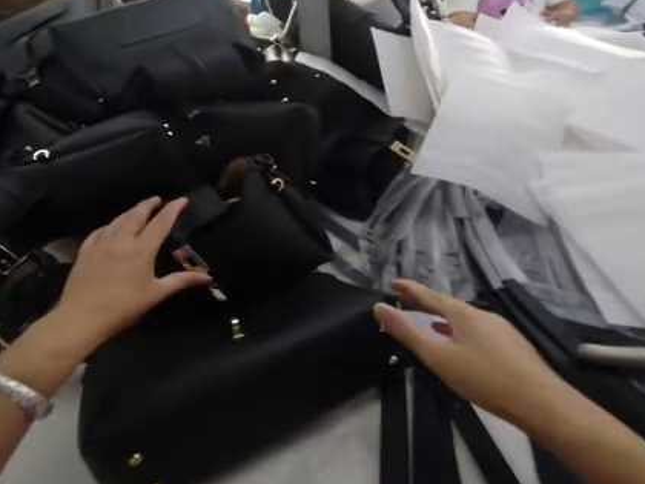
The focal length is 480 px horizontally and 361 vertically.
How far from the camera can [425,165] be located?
620 millimetres

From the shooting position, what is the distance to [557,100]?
0.722 m

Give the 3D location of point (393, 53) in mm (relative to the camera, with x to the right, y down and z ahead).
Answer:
(109, -368, 665)

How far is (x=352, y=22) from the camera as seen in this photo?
788 mm

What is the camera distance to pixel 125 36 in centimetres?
54.9

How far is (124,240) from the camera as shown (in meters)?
0.413

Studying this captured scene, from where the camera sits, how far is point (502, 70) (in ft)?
2.410

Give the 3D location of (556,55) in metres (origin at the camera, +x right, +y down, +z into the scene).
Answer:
(0.404, -0.424, 0.802)

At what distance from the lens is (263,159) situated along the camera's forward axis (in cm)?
49.4

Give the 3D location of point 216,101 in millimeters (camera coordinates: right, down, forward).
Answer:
(-144, -250, 604)

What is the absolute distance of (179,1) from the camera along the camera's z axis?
582 millimetres

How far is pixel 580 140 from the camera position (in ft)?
2.299
